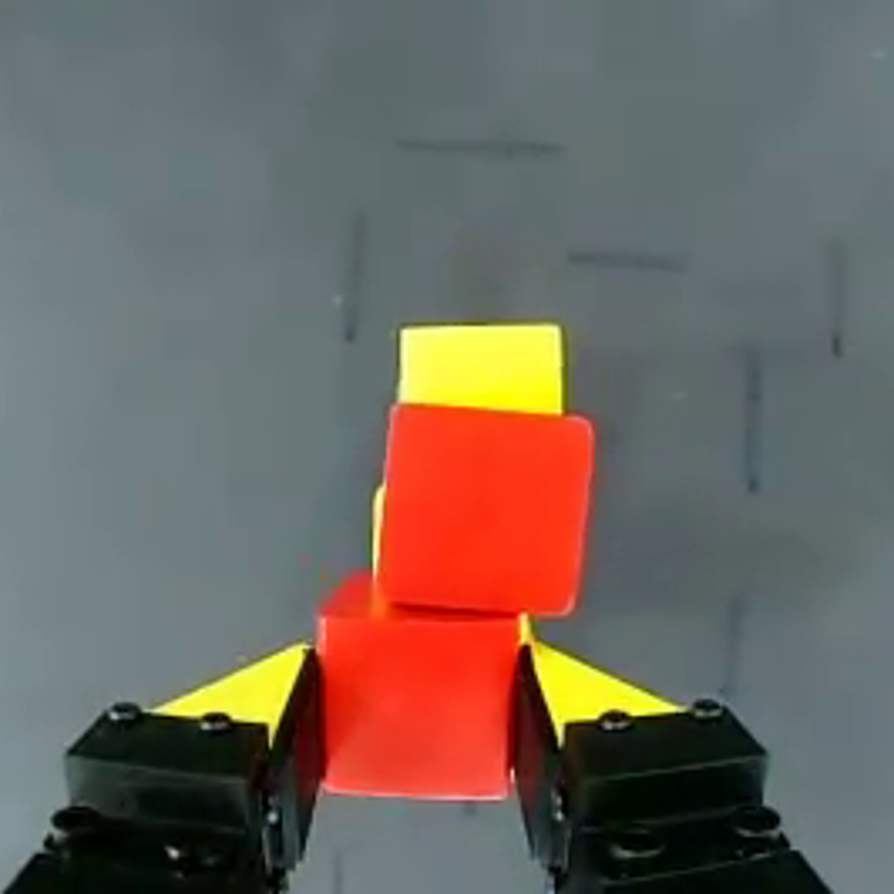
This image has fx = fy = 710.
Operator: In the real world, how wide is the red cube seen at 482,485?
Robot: 2.9cm
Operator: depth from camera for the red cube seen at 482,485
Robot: 10.0cm
